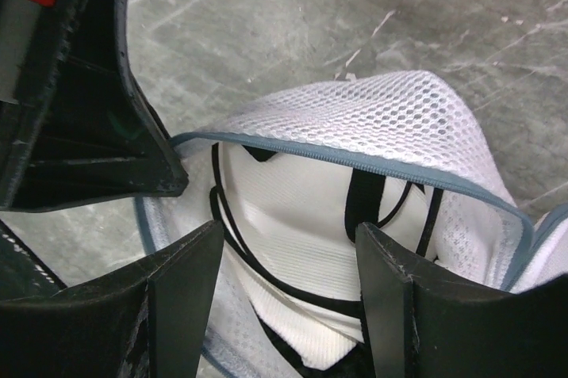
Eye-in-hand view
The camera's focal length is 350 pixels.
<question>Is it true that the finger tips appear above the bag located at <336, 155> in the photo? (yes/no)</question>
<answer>no</answer>
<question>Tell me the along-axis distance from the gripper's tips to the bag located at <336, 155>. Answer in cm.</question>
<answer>1.0</answer>
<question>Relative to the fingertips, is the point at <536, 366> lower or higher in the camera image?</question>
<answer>lower</answer>
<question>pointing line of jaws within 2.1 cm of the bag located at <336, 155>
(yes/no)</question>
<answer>no</answer>
